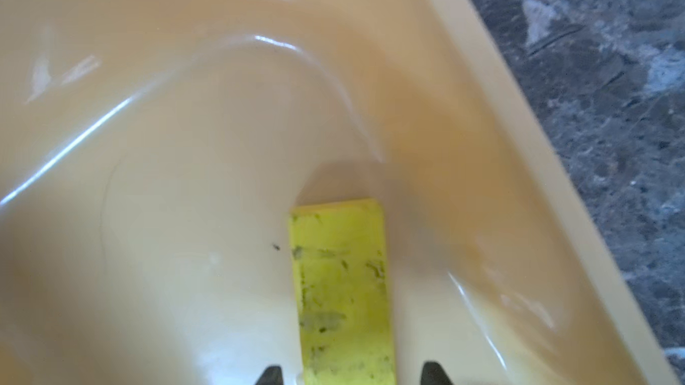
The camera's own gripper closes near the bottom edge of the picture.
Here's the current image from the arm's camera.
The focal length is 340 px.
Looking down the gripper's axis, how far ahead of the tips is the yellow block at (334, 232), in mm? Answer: Close to 26 mm.
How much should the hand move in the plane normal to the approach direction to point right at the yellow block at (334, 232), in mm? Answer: The gripper should go 6 mm to the left and 29 mm up.
